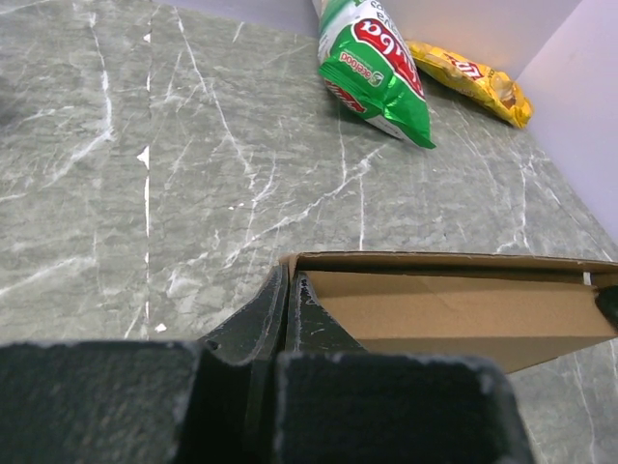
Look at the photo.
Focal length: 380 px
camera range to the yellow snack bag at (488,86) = 57.7 centimeters
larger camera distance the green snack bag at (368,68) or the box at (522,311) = The green snack bag
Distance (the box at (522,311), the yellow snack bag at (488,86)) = 50.2 centimeters
